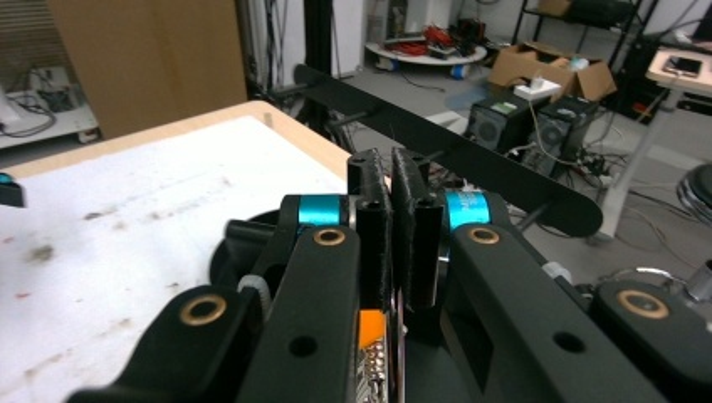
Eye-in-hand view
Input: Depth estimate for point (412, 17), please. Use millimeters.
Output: 2872 mm
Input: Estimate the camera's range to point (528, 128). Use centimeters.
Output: 154.8 cm
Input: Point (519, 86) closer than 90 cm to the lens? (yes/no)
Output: no
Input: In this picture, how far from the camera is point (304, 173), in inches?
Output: 20.5 in
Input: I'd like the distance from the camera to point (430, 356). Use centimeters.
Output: 30.9 cm
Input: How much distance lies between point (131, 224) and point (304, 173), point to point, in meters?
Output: 0.223 m
